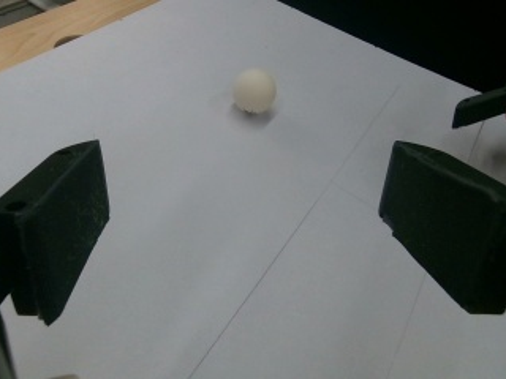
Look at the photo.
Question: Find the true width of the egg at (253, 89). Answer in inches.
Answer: I'd estimate 1.5 in.

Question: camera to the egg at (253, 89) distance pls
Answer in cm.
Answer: Estimated at 29.8 cm.

